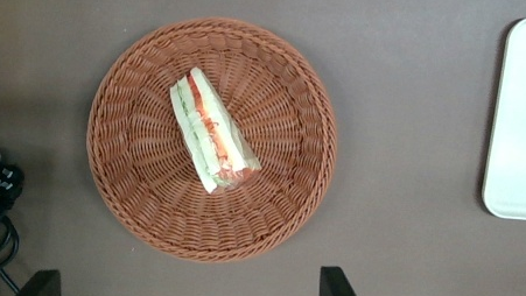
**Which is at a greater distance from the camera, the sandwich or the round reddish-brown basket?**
The round reddish-brown basket is deeper.

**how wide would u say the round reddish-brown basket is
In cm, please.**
Approximately 29.2 cm.

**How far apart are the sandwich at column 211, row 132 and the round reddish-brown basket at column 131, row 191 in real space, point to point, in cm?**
15.6 cm or so.

